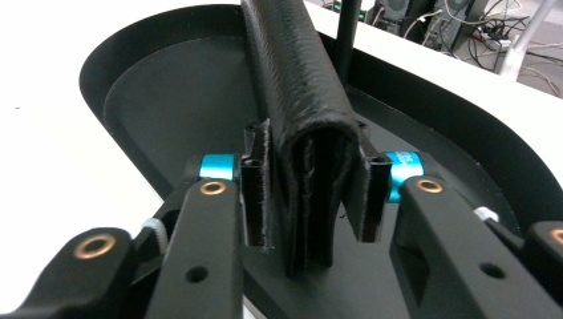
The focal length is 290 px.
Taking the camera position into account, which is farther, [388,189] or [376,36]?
[376,36]

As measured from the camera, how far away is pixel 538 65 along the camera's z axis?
133.8 cm

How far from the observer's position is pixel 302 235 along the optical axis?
10.1 centimetres

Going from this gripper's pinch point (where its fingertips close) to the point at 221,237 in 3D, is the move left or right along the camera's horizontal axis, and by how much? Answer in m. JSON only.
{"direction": "left", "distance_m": 0.021}

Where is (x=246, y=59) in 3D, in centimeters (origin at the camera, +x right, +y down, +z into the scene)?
(-3.0, -8.5, 24.5)

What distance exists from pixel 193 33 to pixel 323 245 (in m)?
0.227

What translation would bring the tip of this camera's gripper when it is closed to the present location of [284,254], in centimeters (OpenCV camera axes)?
(-0.7, 3.4, 1.1)

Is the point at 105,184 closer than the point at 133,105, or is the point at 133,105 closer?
the point at 105,184

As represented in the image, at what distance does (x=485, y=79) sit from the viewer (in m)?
0.252

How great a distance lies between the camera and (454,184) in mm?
161

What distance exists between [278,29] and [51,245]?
14.9 cm

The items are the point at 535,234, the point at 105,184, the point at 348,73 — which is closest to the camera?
the point at 535,234

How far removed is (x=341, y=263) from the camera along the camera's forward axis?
0.133 meters

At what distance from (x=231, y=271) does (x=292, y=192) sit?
0.043 m

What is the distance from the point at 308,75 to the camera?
0.095m

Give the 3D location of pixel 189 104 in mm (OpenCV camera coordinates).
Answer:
(-67, -40, 209)

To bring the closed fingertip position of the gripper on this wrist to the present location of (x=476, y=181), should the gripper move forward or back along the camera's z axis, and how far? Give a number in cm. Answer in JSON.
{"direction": "forward", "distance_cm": 4.7}

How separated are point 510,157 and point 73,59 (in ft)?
1.078

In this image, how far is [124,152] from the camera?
180 millimetres

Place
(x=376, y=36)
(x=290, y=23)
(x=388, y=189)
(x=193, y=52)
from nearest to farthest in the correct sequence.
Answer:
(x=388, y=189) < (x=290, y=23) < (x=193, y=52) < (x=376, y=36)

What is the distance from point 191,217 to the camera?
0.063m

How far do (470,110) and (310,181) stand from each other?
0.124 metres

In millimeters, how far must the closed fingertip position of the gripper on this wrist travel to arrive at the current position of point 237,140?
84

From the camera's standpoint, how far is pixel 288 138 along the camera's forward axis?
8.3cm

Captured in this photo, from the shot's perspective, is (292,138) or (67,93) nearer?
(292,138)

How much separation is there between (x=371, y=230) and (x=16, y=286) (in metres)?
0.156

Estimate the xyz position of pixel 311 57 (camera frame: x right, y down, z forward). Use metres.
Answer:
(0.011, -0.036, 0.102)
